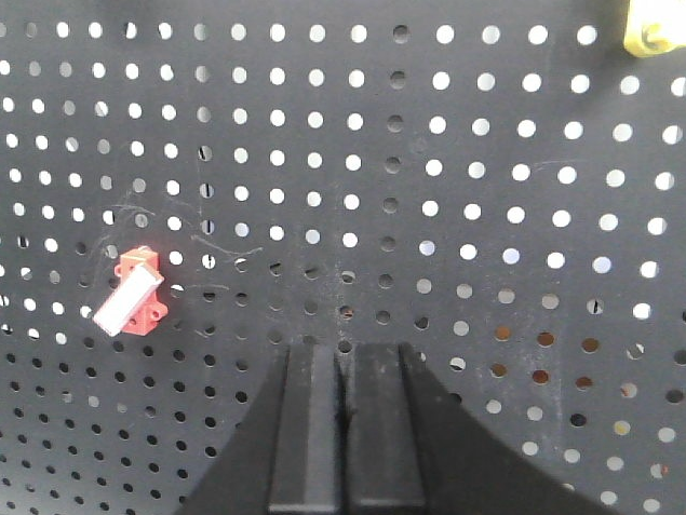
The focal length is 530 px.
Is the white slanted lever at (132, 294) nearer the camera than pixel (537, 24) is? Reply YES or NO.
NO
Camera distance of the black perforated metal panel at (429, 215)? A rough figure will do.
approx. 21 centimeters
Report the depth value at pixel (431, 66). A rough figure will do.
approx. 20 centimeters
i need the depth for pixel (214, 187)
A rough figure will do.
approx. 23 centimeters
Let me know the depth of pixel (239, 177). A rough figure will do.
approx. 23 centimeters
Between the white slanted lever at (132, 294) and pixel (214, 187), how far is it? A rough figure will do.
approx. 6 centimeters
